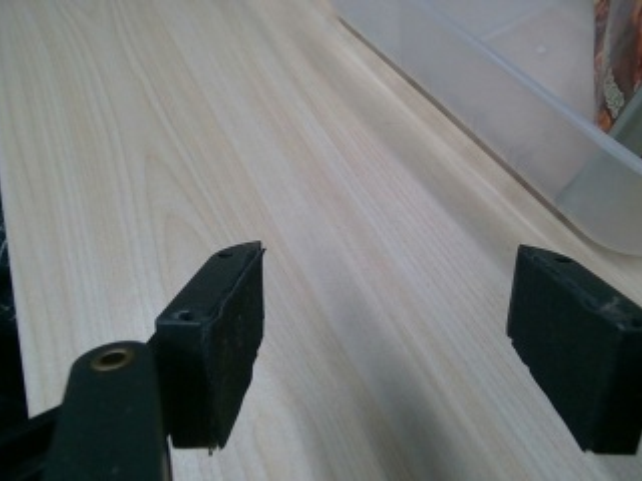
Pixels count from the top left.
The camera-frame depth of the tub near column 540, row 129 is 13.7 centimetres.
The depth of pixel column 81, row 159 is 21.8 centimetres.
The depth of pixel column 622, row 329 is 6.3 centimetres.
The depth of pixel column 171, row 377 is 6.9 centimetres.
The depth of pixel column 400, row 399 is 13.8 centimetres.
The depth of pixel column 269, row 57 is 23.7 centimetres.
